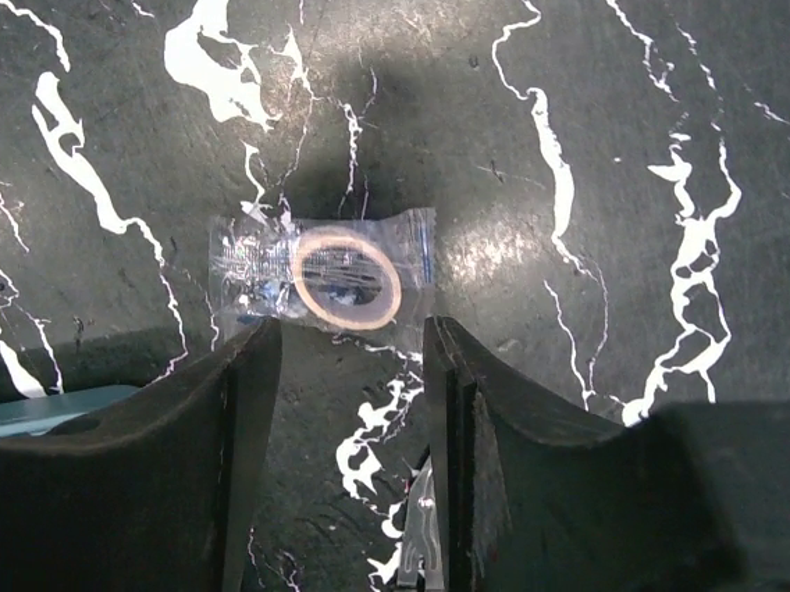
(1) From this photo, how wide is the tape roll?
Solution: 1.5 inches
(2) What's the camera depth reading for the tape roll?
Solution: 7.3 inches
